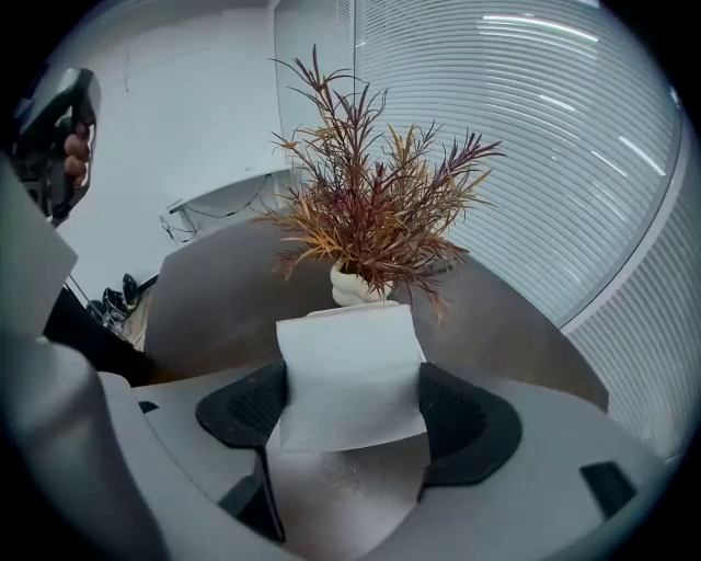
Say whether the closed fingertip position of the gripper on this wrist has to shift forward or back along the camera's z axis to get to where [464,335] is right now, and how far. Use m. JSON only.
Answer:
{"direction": "forward", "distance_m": 0.131}

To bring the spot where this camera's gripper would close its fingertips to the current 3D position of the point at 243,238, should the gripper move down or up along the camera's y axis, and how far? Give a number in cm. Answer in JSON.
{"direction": "up", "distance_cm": 17.9}

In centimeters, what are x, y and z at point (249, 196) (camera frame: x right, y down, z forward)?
(-97.4, -79.8, 134.1)

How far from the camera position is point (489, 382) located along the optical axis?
17.9 cm

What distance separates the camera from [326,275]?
0.333 meters

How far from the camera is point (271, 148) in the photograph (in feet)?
3.874

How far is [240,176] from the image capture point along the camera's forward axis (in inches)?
46.10

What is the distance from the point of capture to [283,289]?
1.009ft

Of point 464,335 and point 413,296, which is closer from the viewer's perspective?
point 464,335

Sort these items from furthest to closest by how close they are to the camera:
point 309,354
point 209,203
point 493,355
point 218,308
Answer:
point 209,203 → point 218,308 → point 493,355 → point 309,354

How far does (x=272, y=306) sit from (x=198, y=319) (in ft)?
0.528

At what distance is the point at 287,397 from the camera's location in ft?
0.269

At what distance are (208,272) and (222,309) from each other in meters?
0.152

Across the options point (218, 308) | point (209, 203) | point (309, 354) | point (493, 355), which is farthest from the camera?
point (209, 203)

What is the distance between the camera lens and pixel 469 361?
0.207 m

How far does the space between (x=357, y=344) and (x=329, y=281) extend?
0.799 ft

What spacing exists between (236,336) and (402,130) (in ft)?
2.491

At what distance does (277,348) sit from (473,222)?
0.608 meters

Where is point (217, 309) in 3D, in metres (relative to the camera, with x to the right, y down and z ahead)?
(-0.261, 0.058, 0.270)

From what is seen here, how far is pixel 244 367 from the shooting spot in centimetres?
20.2

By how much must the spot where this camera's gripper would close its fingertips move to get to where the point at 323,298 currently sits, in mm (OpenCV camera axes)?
(-42, -19, 186)

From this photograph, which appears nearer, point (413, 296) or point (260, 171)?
point (413, 296)

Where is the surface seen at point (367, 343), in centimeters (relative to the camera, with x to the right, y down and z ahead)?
(0.9, 3.5, 8.7)

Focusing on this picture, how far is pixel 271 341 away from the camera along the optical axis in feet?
0.768

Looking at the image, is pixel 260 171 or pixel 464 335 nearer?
pixel 464 335

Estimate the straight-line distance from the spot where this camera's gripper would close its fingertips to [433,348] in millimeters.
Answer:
187

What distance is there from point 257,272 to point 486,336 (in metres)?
0.472
